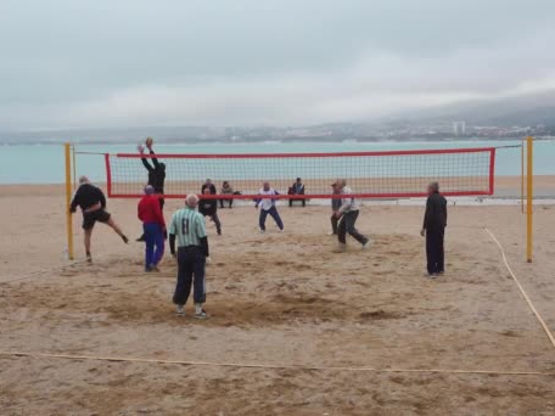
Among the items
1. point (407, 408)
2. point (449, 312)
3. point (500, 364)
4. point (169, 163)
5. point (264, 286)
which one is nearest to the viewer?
point (407, 408)

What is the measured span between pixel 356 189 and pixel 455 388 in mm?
32081

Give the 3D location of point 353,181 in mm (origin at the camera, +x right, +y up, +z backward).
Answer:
(5136, 1765, -44146)

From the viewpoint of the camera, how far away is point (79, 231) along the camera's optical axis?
61.5 feet

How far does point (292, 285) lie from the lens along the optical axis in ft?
34.6

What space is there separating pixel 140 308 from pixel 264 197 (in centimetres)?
636

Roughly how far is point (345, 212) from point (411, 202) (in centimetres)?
1206

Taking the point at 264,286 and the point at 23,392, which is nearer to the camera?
the point at 23,392

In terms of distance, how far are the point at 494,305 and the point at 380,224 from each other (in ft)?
33.1

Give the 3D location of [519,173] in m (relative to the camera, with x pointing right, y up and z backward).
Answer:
(23.27, 3.34, -62.42)

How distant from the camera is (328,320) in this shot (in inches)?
332

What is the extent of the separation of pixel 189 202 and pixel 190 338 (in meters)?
1.88

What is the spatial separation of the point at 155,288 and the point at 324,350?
4185 mm

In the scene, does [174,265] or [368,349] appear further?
[174,265]

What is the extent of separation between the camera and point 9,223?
2108 cm

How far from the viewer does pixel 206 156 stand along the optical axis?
1403cm

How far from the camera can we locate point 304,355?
6982 mm

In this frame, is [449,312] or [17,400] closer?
[17,400]

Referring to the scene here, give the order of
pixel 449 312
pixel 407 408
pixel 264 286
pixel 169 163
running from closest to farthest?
pixel 407 408
pixel 449 312
pixel 264 286
pixel 169 163

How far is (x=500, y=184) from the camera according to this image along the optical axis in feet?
125

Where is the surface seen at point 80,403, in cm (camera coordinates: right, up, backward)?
(-171, -170, -578)

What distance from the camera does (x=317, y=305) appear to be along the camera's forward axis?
924 centimetres

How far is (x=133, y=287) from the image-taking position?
10645 millimetres
